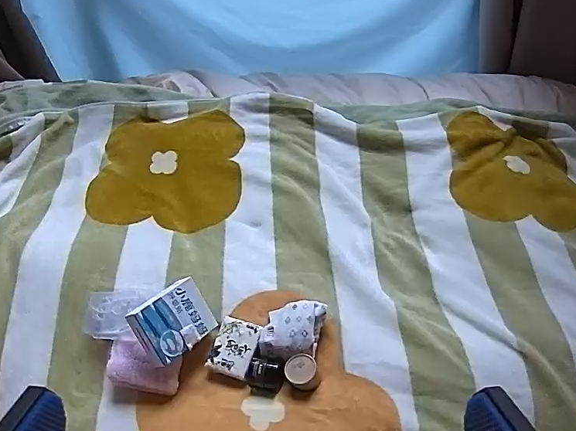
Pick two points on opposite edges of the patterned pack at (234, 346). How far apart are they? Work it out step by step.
True size ≈ 6.4 cm
Edges: (224, 375), (244, 320)
Apparent size = √((244 − 224)² + (375 − 320)²) = 59 px
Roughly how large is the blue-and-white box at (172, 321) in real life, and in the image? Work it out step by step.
True size ≈ 6.9 cm
Edges: (156, 295), (189, 350)
Apparent size = √((189 − 156)² + (350 − 295)²) = 64 px
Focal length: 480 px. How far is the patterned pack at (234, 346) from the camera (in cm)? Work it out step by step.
Distance = focal length × true size / apparent size = 480 × 6.4 / 59 = 52.1 cm
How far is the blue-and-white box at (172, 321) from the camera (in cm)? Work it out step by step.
Distance = focal length × true size / apparent size = 480 × 6.9 / 64 = 51.8 cm
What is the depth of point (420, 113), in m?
0.759
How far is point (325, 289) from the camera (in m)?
0.563
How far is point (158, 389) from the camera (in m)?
0.491
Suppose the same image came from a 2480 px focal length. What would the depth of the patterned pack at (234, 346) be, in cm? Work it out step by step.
Distance = focal length × true size / apparent size = 2480 × 6.4 / 59 = 269.0 cm
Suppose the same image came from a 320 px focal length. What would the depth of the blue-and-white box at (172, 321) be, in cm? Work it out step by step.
Distance = focal length × true size / apparent size = 320 × 6.9 / 64 = 34.5 cm
